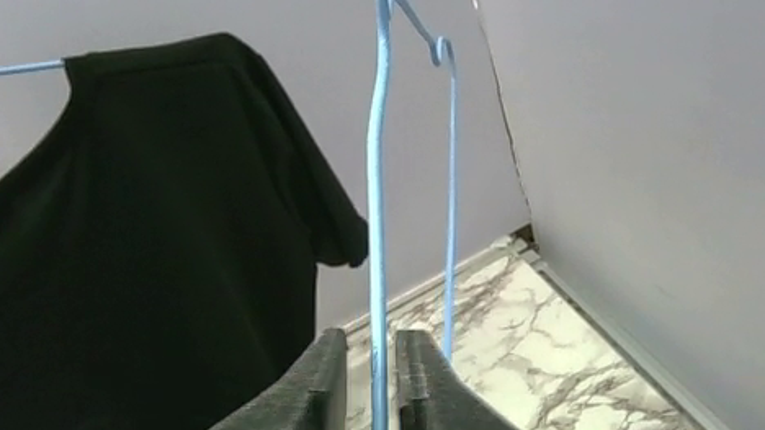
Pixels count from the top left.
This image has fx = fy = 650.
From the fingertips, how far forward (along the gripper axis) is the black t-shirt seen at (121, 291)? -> approx. 19.6 centimetres
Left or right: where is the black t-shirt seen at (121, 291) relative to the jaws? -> left
